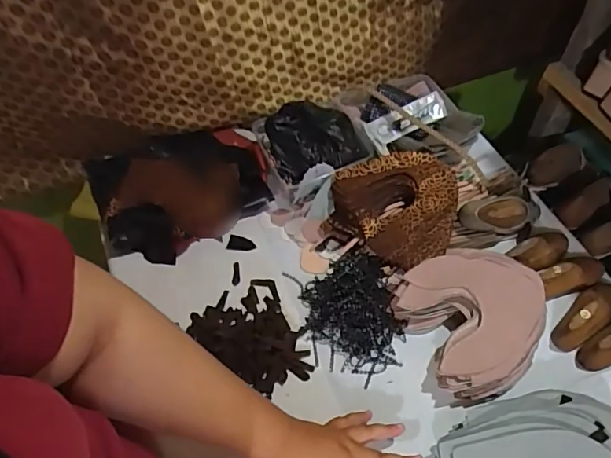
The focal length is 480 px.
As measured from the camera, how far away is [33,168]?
89.0 cm

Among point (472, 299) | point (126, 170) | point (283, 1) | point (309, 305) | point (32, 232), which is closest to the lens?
point (32, 232)

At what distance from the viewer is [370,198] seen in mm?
728

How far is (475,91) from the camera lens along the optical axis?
117.7 cm

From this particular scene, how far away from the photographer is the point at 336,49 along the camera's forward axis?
0.871 meters

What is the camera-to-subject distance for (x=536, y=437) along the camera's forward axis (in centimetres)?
51.5

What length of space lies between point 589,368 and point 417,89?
56.7 cm

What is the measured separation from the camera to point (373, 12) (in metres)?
0.843

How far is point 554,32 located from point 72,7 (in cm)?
95.3

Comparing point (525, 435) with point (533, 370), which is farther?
point (533, 370)

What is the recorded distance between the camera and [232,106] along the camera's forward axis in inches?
34.69

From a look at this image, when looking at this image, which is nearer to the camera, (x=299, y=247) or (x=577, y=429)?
(x=577, y=429)

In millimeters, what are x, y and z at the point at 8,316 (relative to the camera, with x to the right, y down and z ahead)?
(-173, 53, 296)

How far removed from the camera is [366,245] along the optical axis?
705mm

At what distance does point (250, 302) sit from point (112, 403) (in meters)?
0.295

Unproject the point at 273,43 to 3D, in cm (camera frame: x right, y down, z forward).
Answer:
(-4.9, -30.2, 82.1)

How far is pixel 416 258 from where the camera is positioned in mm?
662

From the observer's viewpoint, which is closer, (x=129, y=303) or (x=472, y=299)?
(x=129, y=303)

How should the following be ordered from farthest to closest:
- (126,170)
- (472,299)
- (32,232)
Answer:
(126,170) > (472,299) > (32,232)

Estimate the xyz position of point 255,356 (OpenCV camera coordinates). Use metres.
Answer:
(-0.063, 0.166, 0.620)

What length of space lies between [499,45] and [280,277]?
0.720 m

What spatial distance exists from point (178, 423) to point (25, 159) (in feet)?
2.086

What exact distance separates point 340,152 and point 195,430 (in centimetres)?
48.3
